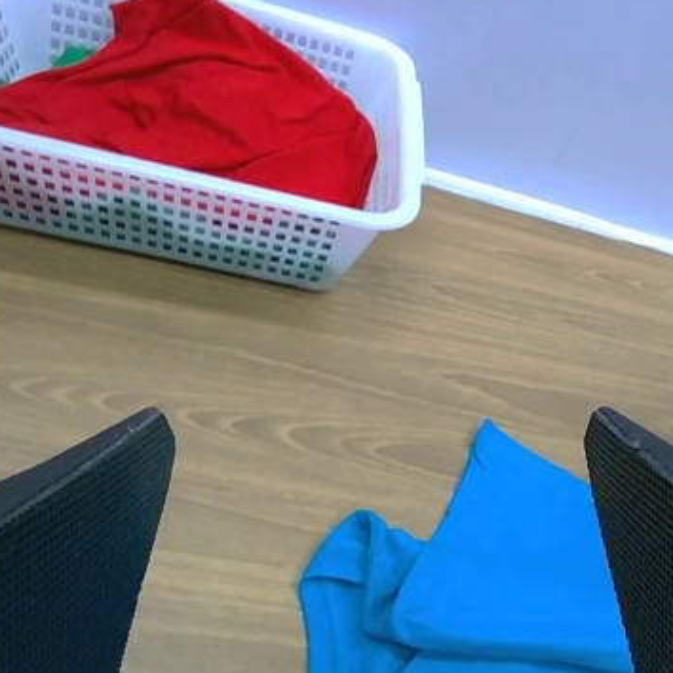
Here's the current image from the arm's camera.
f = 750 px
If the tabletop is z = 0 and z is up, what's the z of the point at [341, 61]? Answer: 0.084 m
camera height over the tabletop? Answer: 0.385 m
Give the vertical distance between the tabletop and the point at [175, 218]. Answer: 0.058 m
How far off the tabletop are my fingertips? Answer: 0.268 m
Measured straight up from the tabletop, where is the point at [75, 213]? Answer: 0.039 m
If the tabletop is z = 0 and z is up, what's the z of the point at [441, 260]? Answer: 0.000 m
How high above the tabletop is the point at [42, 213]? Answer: 0.030 m
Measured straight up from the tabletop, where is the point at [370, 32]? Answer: 0.106 m
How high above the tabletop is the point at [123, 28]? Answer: 0.069 m
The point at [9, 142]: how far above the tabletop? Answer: 0.102 m
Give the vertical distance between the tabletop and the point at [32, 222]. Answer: 0.017 m
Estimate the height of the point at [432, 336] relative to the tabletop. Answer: 0.000 m
